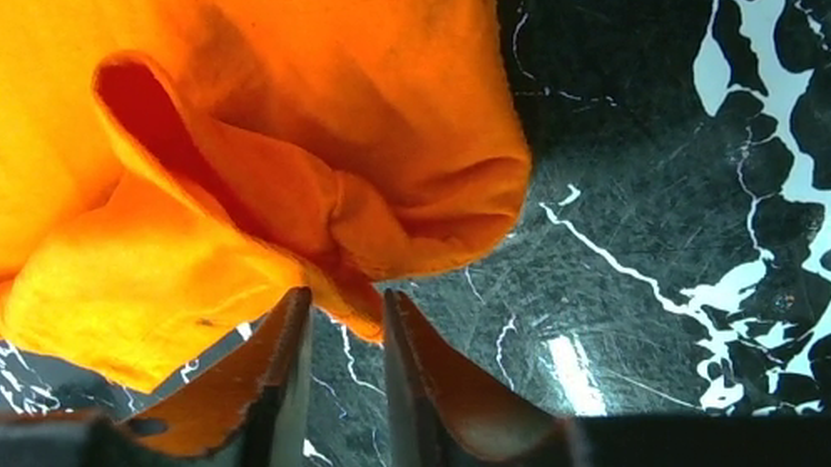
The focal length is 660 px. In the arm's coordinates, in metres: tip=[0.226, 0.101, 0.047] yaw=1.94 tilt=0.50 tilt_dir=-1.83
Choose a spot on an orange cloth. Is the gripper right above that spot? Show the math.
Orange cloth: at (154, 71)
Spot straight below the gripper: (350, 297)
Gap right in the picture ≈ -0.049 m
Gap up in the picture ≈ 0.046 m
Picture right, in the arm's axes = (cos(yaw), sin(yaw)) = (cos(1.94), sin(1.94)) = (-0.361, 0.933)
Picture up, in the arm's axes = (-sin(yaw), cos(yaw)) = (-0.933, -0.361)
Move = gap right × picture right + gap up × picture up = -0.049 × (-0.361, 0.933) + 0.046 × (-0.933, -0.361) = (-0.025, -0.062) m
Target = tip + move = (0.226, 0.101) + (-0.025, -0.062) = (0.201, 0.039) m
Length of the move = √((-0.025)² + (-0.062)²) = 0.067 m
Lined up (within 0.02 m)? 0.067 ≥ 0.02, so no
